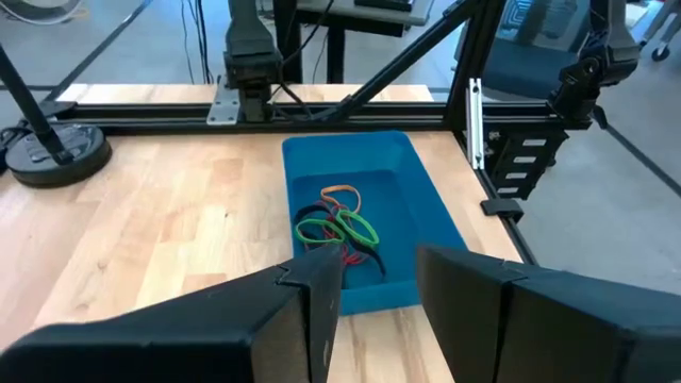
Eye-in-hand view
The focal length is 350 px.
Prompt: depth of the surface at 370,320
A) 23.7 cm B) 37.5 cm
Response: B

Prompt: Any idea how far the surface at 654,282 is from the surface at 437,297?
A) 131.8 cm B) 93.2 cm C) 186.5 cm
Response: C

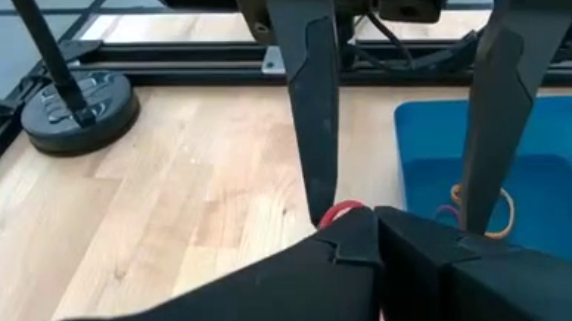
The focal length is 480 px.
Prompt: depth of the surface at 482,142
A) 11.3 cm B) 2.5 cm C) 5.3 cm
Response: A

Prompt: Any idea how far the surface at 61,68 is from the surface at 426,121?
A) 25.7 cm B) 40.9 cm C) 64.9 cm
Response: B

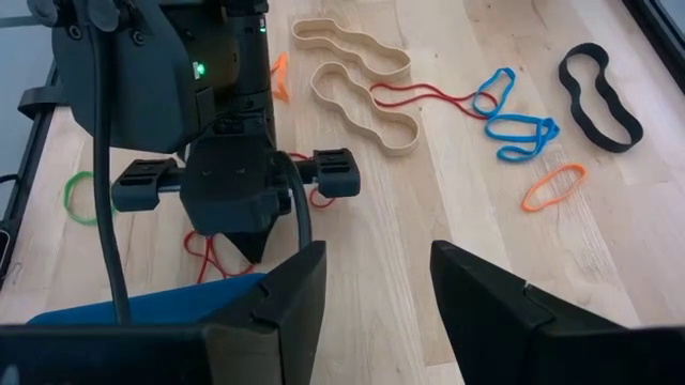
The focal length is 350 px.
Prompt: depth of the surface at 587,312
A) 6.2 cm B) 1.7 cm C) 3.3 cm
Response: A

Prompt: Any idea how far the surface at 348,280 is from the surface at 373,301?
A) 1.3 cm B) 2.8 cm
Response: B

